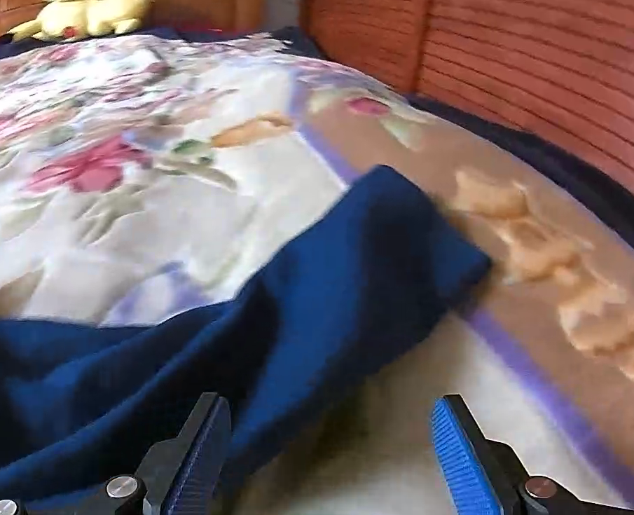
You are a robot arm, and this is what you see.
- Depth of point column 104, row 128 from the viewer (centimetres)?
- 40.6 cm
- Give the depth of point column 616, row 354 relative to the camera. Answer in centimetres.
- 15.6 cm
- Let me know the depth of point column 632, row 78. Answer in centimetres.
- 33.2 cm
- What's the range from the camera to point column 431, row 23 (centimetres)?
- 63.4 cm
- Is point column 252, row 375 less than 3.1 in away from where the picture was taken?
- no
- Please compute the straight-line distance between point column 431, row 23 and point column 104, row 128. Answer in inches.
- 20.9 in
